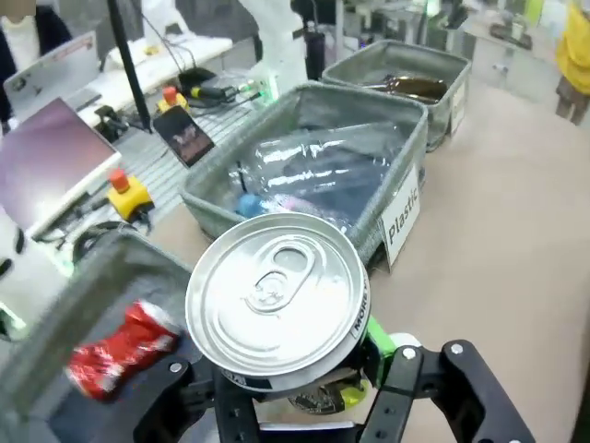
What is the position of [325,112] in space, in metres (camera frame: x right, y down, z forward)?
(0.050, -0.191, 0.523)

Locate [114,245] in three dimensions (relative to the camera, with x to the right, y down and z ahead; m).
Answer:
(-0.191, 0.017, 0.320)

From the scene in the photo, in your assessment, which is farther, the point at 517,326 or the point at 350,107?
the point at 350,107

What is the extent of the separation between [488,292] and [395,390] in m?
0.326

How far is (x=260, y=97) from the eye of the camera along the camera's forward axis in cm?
87.6

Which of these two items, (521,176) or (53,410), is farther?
(521,176)

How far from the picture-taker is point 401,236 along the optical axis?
14.83 inches

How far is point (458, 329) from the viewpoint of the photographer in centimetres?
32.0

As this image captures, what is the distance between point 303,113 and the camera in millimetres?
532

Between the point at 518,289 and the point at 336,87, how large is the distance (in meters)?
0.384

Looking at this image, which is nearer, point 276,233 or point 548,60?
point 276,233

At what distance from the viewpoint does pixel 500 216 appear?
1.369 ft

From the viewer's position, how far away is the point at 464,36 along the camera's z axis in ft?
5.524

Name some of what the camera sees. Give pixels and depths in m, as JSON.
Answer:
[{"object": "red can", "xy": [123, 347], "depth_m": 0.286}]

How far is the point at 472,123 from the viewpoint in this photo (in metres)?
0.577

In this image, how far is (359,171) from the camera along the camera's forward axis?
44.4 centimetres

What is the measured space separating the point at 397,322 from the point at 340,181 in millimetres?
201

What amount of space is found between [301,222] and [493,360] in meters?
0.307
